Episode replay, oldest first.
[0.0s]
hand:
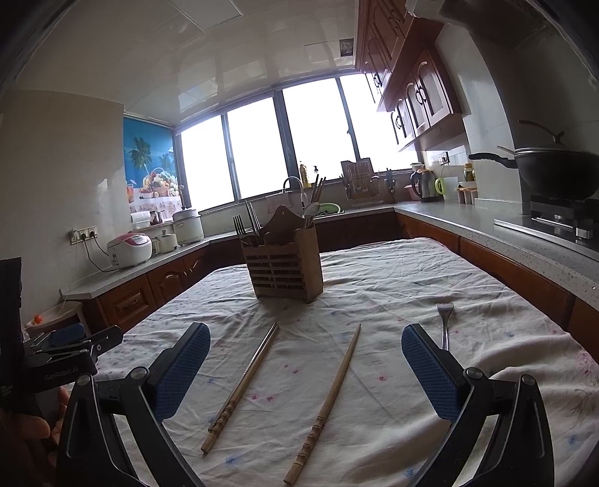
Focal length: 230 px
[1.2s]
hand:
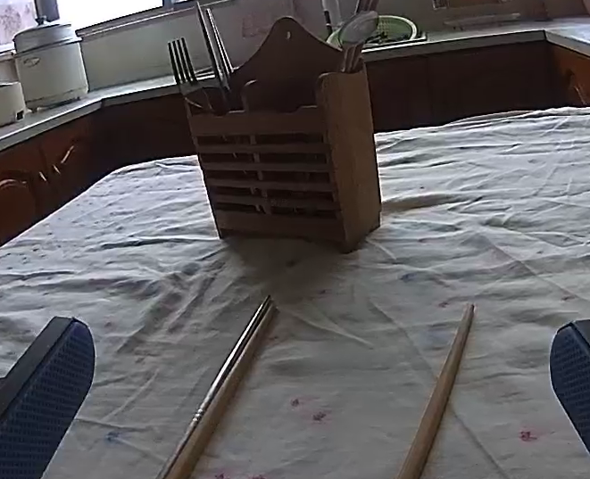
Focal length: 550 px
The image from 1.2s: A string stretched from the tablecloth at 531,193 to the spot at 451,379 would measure 26cm.
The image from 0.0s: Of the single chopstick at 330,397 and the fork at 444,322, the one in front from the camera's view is the single chopstick.
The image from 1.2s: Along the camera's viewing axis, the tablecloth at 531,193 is 46cm out.
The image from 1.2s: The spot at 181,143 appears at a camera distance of 174cm.
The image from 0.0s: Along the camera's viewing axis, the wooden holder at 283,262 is 44cm out.
